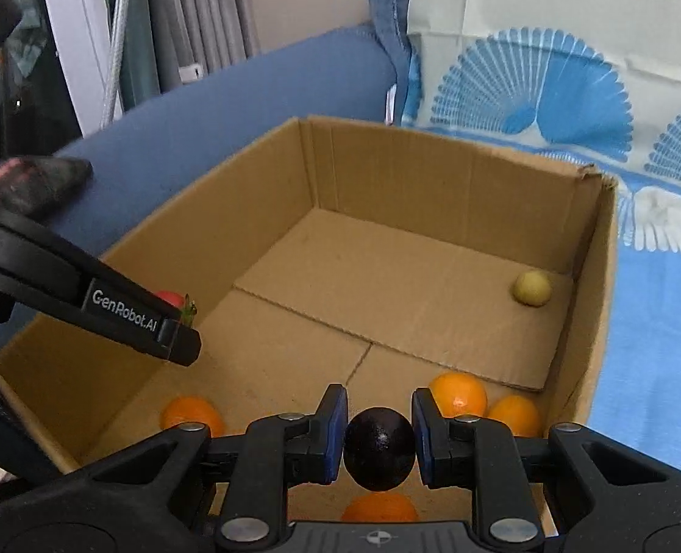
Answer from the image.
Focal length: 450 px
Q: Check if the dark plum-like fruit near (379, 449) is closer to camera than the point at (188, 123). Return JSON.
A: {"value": true}
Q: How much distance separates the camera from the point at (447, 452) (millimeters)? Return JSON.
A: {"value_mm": 90}
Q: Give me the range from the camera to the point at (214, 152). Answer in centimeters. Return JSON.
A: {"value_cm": 37.6}
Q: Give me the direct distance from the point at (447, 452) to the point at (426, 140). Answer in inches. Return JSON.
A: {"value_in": 12.2}
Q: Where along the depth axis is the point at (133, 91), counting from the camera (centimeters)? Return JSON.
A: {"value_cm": 75.8}
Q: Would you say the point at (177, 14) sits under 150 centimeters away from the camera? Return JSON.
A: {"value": true}
